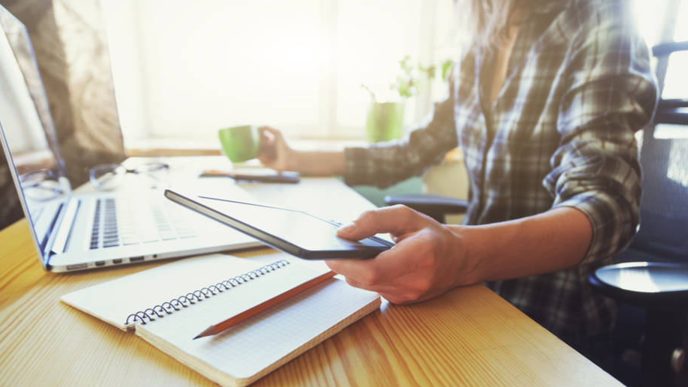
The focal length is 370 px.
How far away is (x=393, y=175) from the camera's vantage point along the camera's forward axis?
43.9 inches

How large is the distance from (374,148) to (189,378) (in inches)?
34.5

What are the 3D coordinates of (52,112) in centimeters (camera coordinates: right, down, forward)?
(-73, -20, 93)

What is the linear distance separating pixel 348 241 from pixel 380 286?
0.18ft

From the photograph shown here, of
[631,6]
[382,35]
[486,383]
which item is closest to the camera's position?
[486,383]

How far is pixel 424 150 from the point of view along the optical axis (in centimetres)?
113

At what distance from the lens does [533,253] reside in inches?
18.6

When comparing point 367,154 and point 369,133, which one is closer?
point 367,154

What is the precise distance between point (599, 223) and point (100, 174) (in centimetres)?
117

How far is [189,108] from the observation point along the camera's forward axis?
5.43 ft

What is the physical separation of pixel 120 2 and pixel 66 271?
1.39 m

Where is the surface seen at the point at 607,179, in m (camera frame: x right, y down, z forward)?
(0.38, -0.02, 0.54)

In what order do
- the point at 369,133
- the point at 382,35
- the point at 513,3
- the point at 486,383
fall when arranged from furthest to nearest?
the point at 382,35
the point at 369,133
the point at 513,3
the point at 486,383

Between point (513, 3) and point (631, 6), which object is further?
point (513, 3)

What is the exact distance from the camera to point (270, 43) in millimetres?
1650

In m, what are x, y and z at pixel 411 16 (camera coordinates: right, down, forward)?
(0.33, -0.85, 1.79)

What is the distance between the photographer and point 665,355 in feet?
1.74

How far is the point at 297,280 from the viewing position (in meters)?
0.40

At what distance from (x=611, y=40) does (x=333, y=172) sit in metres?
0.68

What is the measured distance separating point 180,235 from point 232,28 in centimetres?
133

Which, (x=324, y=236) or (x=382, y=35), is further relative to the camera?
(x=382, y=35)

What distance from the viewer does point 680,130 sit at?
694 mm

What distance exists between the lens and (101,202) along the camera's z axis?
729 millimetres
